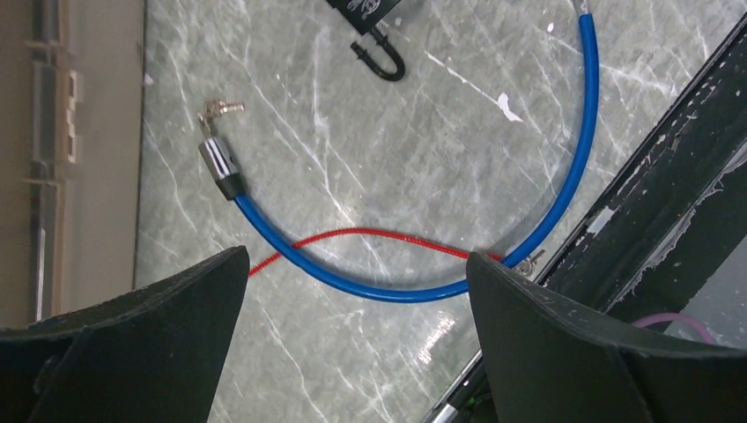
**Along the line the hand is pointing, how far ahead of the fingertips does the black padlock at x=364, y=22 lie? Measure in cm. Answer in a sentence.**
Measured along the approach axis, the fingertips are short of the black padlock at x=364, y=22 by 27.4 centimeters.

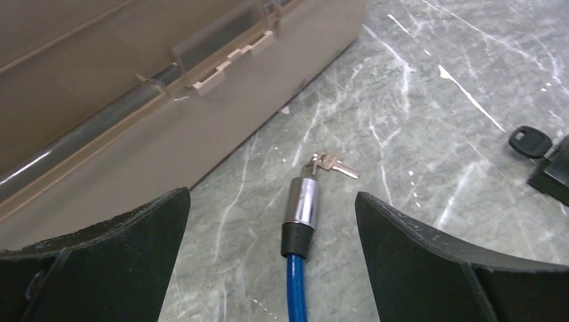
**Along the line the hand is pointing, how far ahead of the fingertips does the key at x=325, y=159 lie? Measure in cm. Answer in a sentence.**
Measured along the approach axis, the fingertips are short of the key at x=325, y=159 by 8.8 centimeters.

